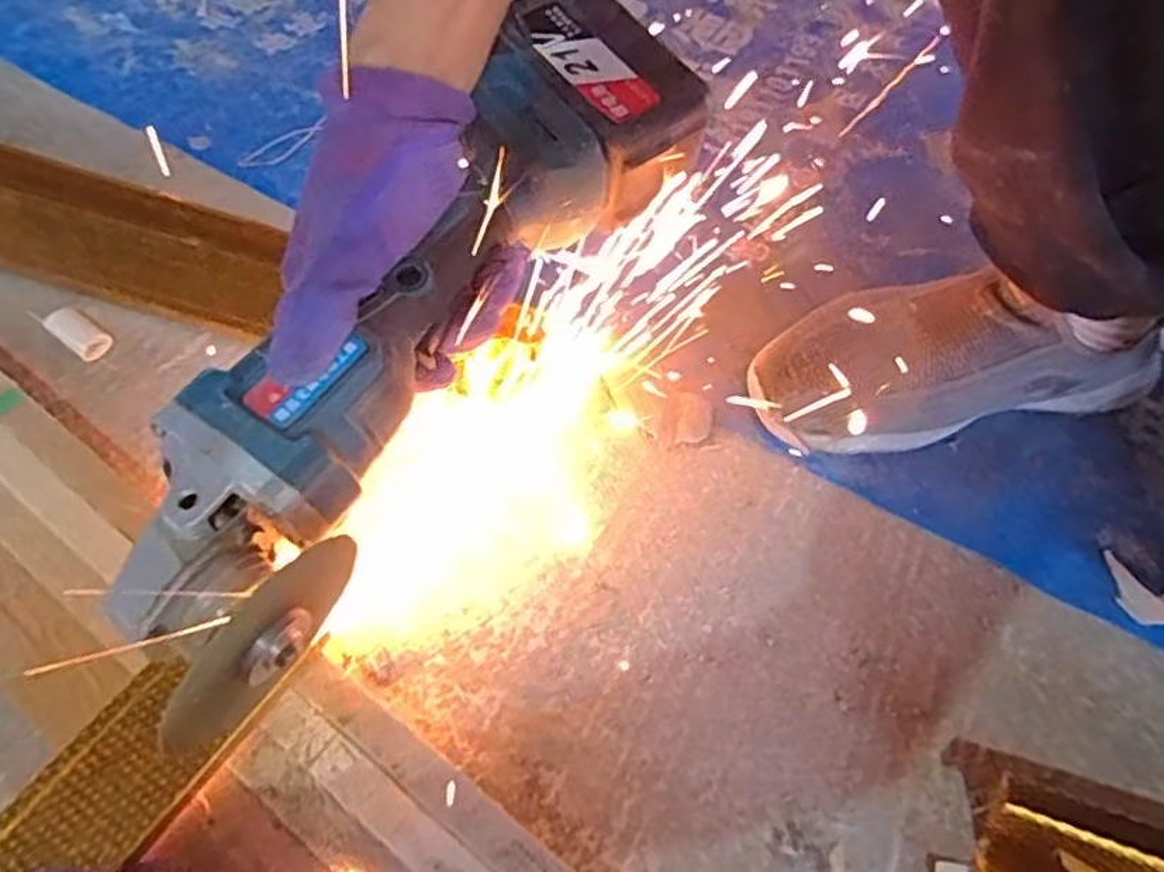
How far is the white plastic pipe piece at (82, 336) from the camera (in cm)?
48.0
